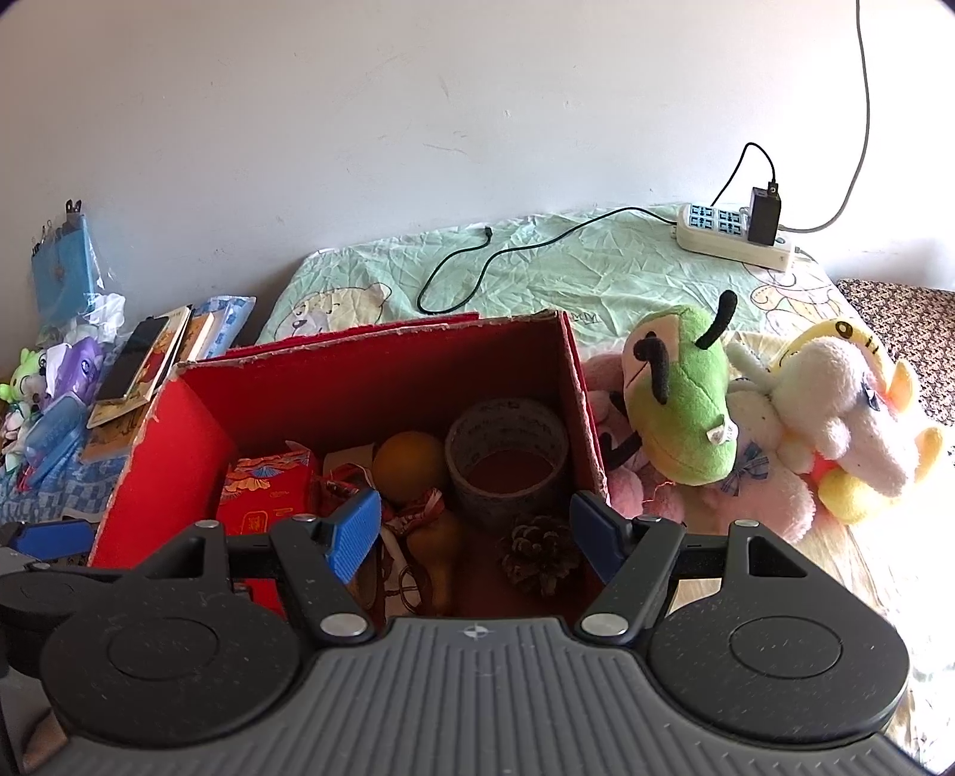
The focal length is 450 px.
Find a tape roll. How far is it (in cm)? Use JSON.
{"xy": [508, 454], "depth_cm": 30.1}
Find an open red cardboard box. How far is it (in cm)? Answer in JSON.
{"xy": [167, 454], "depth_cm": 23.5}
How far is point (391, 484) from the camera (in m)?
0.260
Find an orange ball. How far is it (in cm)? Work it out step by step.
Pixel: (409, 463)
Endpoints: (372, 475), (445, 457)
Size in pixels = √((445 - 372)² + (475 - 457)²) = 75 px
Physical size ≈ 4.6 cm
Depth = focal length × physical size / size in pixels = 450 × 4.6 / 75 = 27.6 cm
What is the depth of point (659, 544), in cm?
7.8
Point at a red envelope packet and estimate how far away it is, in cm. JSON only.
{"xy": [269, 496], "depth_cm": 26.2}
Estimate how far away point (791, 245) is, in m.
0.400
